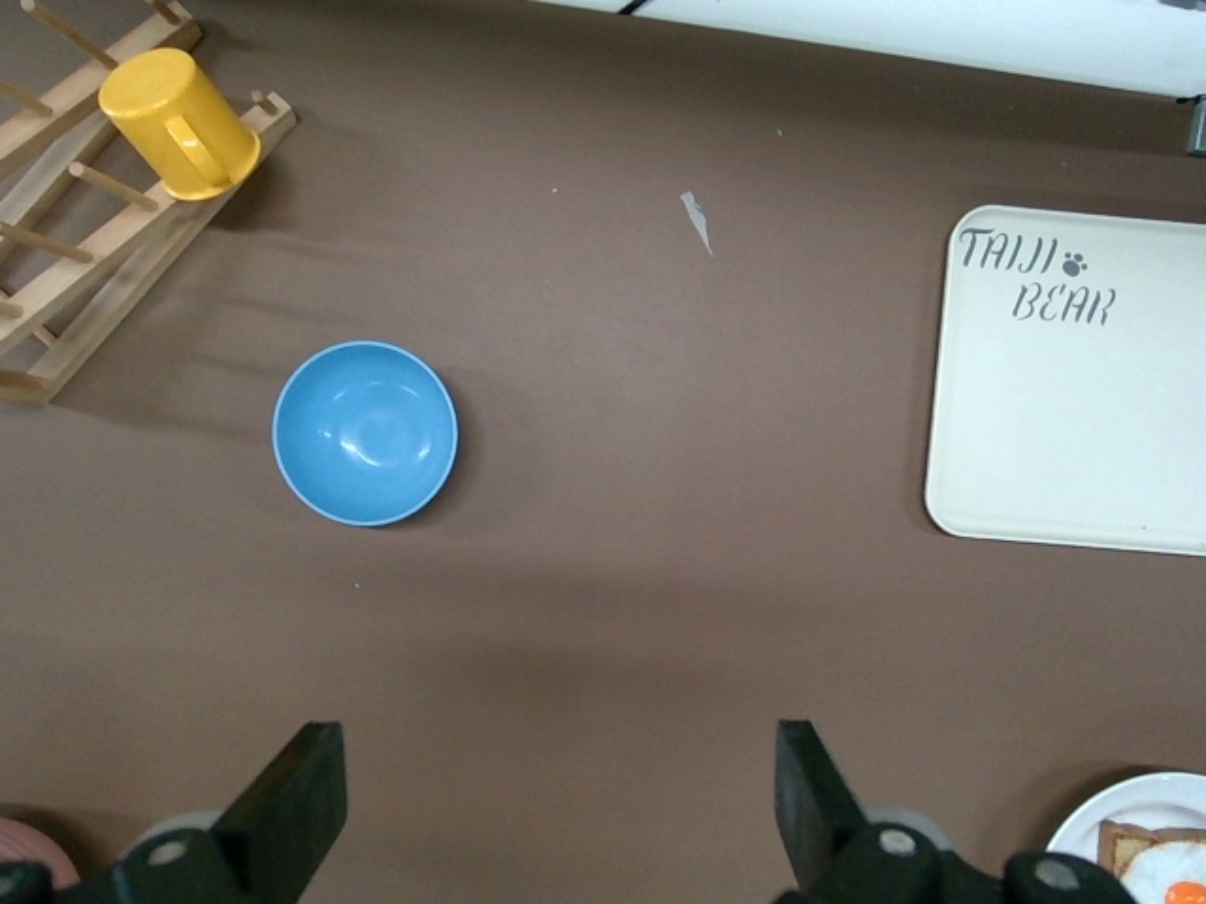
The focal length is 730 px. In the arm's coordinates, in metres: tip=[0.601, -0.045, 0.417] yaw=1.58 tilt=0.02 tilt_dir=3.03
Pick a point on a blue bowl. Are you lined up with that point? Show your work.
Blue bowl: pixel (366, 434)
Spot straight below the gripper: (596, 504)
Error right in the image ≈ -0.177 m
Error up in the image ≈ 0.060 m
Image right, in the arm's axes = (cos(yaw), sin(yaw)) = (cos(1.58), sin(1.58)) = (-0.009, 1.000)
Image up, in the arm's axes = (-sin(yaw), cos(yaw)) = (-1.000, -0.009)
Move = error right * image right + error up * image up = -0.177 * (-0.009, 1.000) + 0.060 * (-1.000, -0.009) = (-0.058, -0.178) m
New position = tip + move = (0.601, -0.045) + (-0.058, -0.178) = (0.543, -0.223) m
Length of the move = sqrt((-0.058)^2 + (-0.178)^2) = 0.187 m
Lined up (within 0.02 m)? 0.187 >= 0.02, so no
